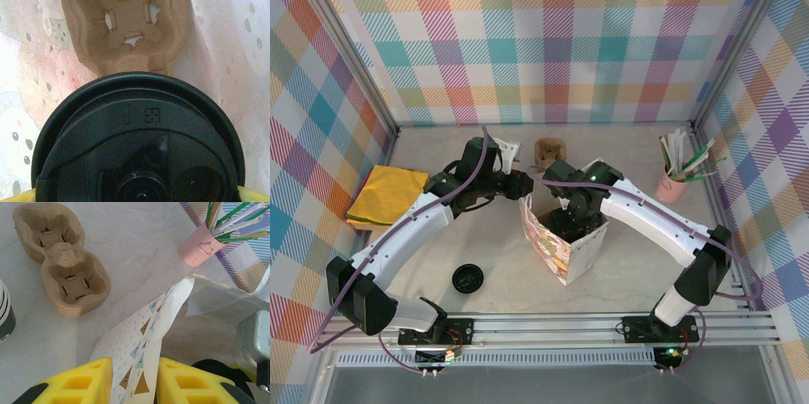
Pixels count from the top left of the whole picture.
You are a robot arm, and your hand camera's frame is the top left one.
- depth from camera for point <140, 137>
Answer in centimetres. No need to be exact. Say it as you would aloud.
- eight centimetres
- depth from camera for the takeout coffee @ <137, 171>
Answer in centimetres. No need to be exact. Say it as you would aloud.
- seven centimetres
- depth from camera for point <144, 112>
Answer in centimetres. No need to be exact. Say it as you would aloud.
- eight centimetres
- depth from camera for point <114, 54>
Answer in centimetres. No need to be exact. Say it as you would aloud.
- twenty-six centimetres
